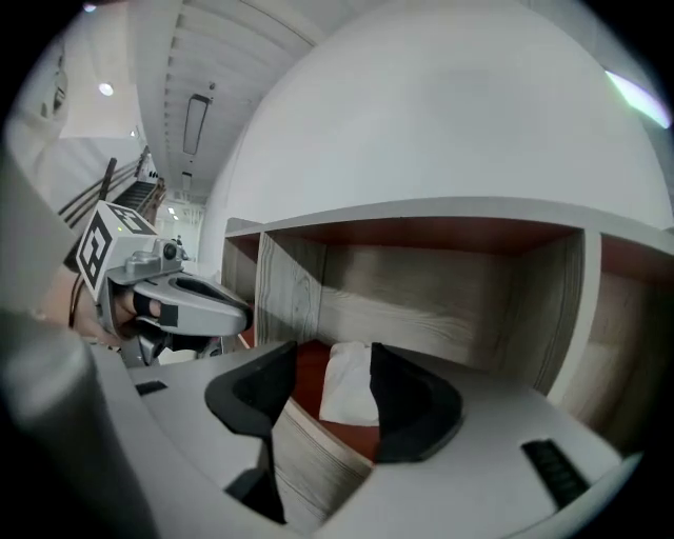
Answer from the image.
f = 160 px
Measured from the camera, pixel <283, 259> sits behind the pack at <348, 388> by eleven centimetres.
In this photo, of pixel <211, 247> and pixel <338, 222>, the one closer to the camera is pixel <338, 222>.
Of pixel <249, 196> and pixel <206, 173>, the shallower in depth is pixel <249, 196>.
